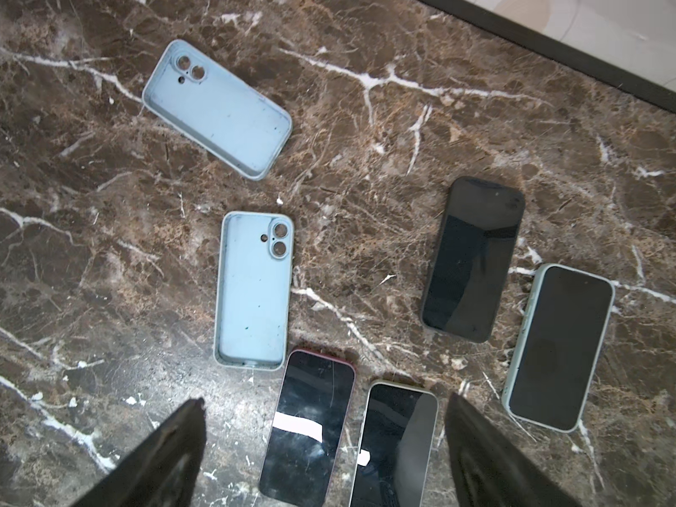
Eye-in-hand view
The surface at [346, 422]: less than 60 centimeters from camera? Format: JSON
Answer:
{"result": true}
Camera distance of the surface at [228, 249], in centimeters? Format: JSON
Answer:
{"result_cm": 29.1}
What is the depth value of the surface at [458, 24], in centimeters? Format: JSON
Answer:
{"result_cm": 30.1}
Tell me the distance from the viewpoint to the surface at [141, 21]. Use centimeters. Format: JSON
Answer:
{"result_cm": 29.0}
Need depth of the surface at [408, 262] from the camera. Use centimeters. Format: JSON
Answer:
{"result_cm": 30.1}
